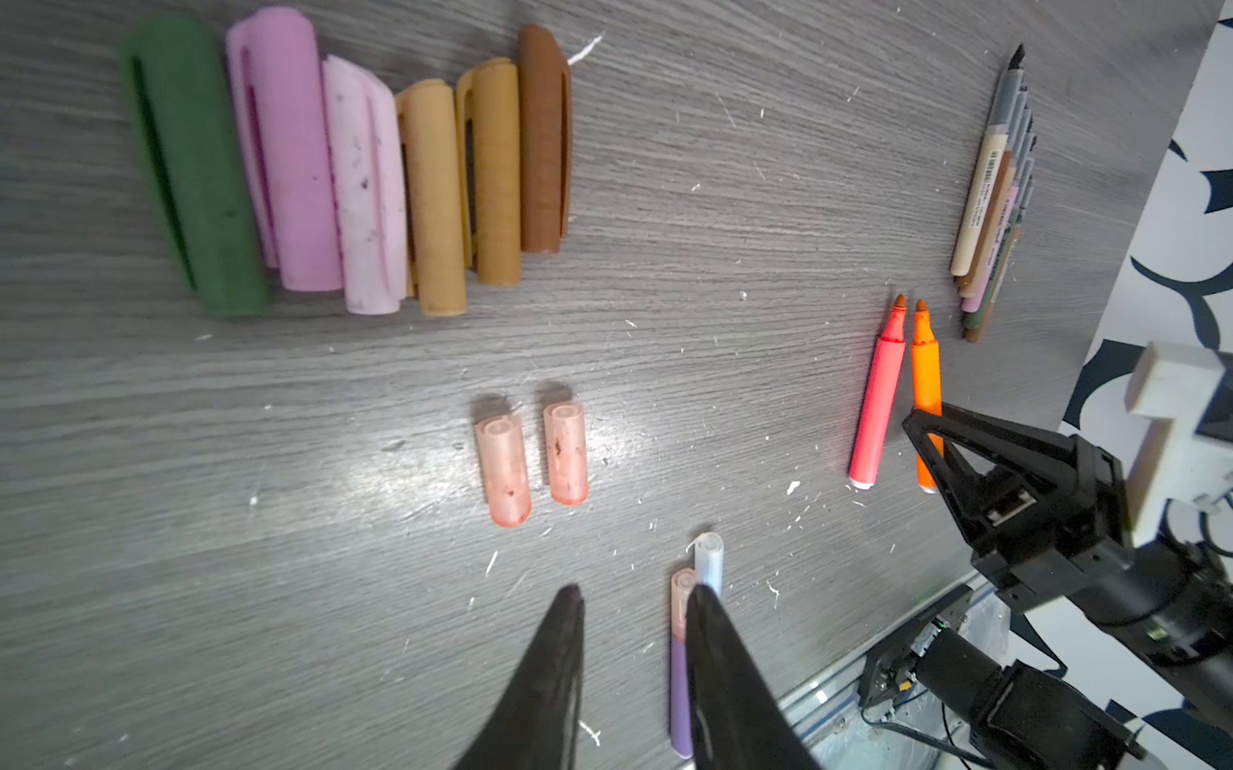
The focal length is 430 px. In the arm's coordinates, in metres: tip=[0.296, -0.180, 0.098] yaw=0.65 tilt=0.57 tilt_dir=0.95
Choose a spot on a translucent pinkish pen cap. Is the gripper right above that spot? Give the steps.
Translucent pinkish pen cap: pixel (498, 434)
Spot straight below the gripper: (526, 471)
Error right in the image ≈ -0.008 m
Error up in the image ≈ 0.014 m
Image right, in the arm's axes = (cos(yaw), sin(yaw)) = (cos(0.65), sin(0.65)) = (0.796, 0.605)
Image up, in the arm's axes = (-sin(yaw), cos(yaw)) = (-0.605, 0.796)
Move = error right * image right + error up * image up = -0.008 * (0.796, 0.605) + 0.014 * (-0.605, 0.796) = (-0.015, 0.006) m
New position = tip + move = (0.296, -0.180) + (-0.015, 0.006) = (0.281, -0.174) m
Length of the move = sqrt((-0.015)^2 + 0.006^2) = 0.016 m
Lined up (within 0.02 m)? 0.016 < 0.02, so yes
